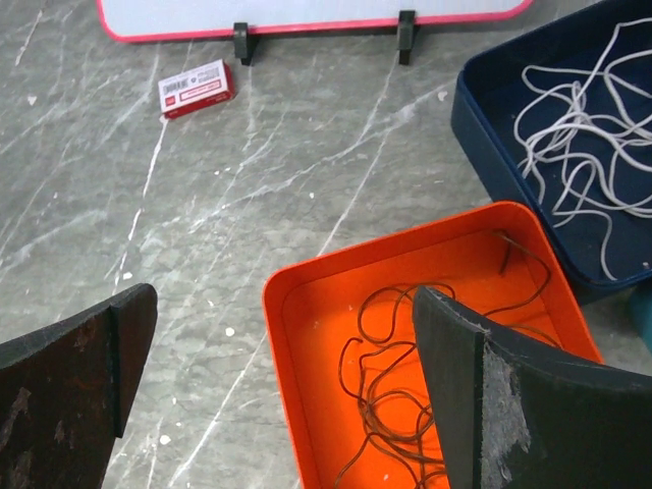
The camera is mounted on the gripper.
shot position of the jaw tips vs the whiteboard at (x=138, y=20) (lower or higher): Lower.
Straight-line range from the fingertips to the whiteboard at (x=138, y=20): 421 millimetres.
